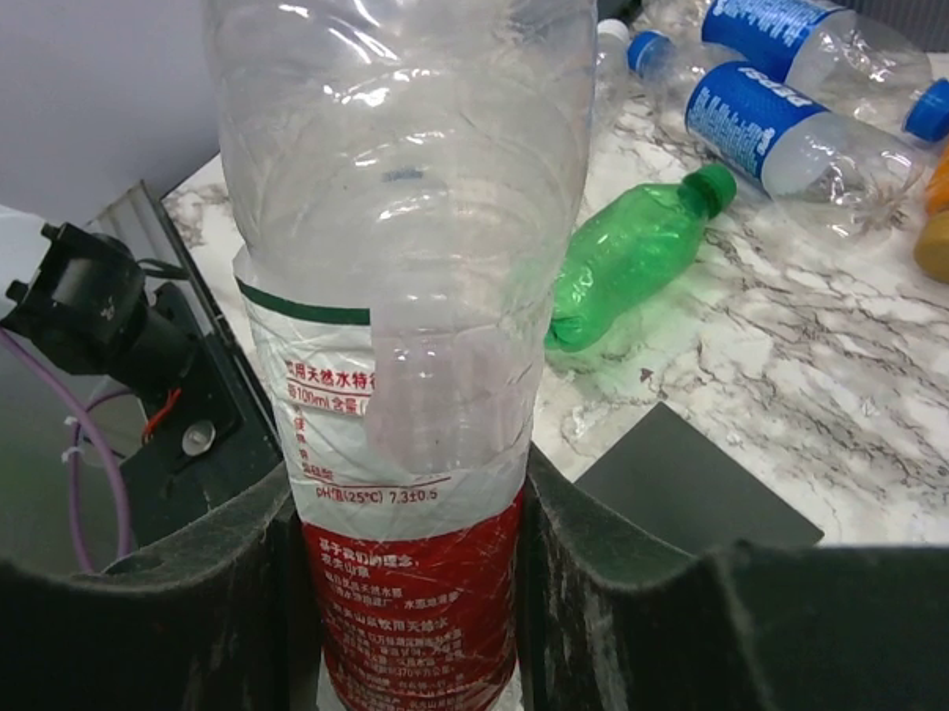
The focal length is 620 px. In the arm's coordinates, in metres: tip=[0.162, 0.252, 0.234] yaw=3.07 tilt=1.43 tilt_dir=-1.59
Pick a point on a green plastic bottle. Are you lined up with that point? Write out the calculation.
Green plastic bottle: at (641, 241)
Spot straight below the gripper: (587, 605)
Gap right in the picture: about 0.064 m
Gap up in the picture: about 0.181 m
Picture right, in the arm's axes = (cos(yaw), sin(yaw)) = (cos(3.07), sin(3.07)) = (-0.997, 0.072)
Picture up, in the arm's axes = (-sin(yaw), cos(yaw)) = (-0.072, -0.997)
Move = gap right * picture right + gap up * picture up = 0.064 * (-0.997, 0.072) + 0.181 * (-0.072, -0.997) = (-0.077, -0.176) m
New position = tip + move = (0.162, 0.252) + (-0.077, -0.176) = (0.085, 0.076) m
Length of the move = sqrt((-0.077)^2 + (-0.176)^2) = 0.192 m
Lined up (within 0.02 m)? 0.192 >= 0.02, so no
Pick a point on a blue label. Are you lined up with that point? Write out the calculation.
Blue label: at (738, 110)
Spot straight below the gripper: (587, 605)
Gap right in the picture: about 0.135 m
Gap up in the picture: about 0.259 m
Picture right, in the arm's axes = (cos(yaw), sin(yaw)) = (cos(3.07), sin(3.07)) = (-0.997, 0.072)
Picture up, in the arm's axes = (-sin(yaw), cos(yaw)) = (-0.072, -0.997)
Move = gap right * picture right + gap up * picture up = 0.135 * (-0.997, 0.072) + 0.259 * (-0.072, -0.997) = (-0.153, -0.249) m
New position = tip + move = (0.162, 0.252) + (-0.153, -0.249) = (0.009, 0.003) m
Length of the move = sqrt((-0.153)^2 + (-0.249)^2) = 0.292 m
Lined up (within 0.02 m)? 0.292 >= 0.02, so no
